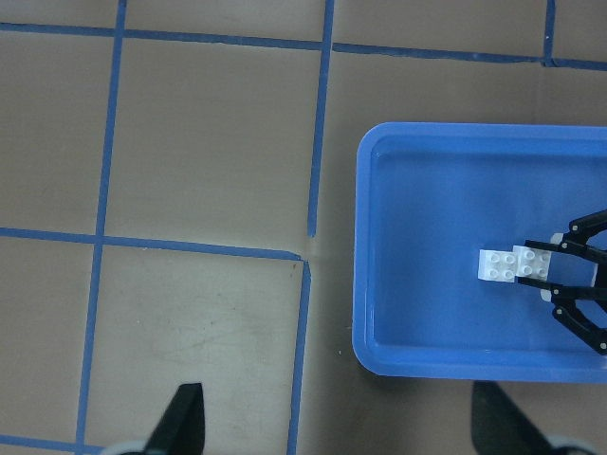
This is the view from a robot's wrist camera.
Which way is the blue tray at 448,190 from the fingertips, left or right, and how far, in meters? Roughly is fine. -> right 0.14 meters
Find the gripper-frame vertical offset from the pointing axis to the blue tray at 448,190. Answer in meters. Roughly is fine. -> up 0.06 meters
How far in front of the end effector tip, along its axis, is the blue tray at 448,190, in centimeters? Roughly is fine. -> 34 centimeters
